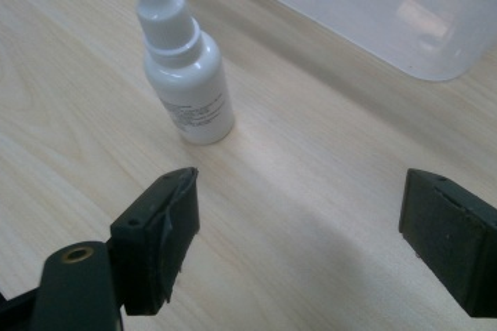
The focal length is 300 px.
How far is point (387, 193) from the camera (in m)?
0.14
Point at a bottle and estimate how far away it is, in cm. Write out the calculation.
Pixel: (187, 76)
Endpoints: (147, 77), (221, 62)
Apparent size = √((221 − 147)² + (77 − 62)²) = 76 px
Real size ≈ 2.9 cm
Distance from the camera = focal length × real size / apparent size = 300 × 2.9 / 76 = 11.4 cm
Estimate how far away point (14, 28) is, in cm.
18.8
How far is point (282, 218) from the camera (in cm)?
14.0
